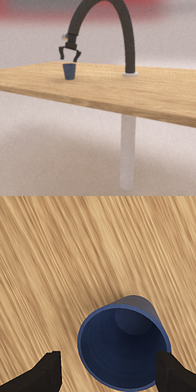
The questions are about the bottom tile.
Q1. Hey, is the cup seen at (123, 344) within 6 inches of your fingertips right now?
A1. yes

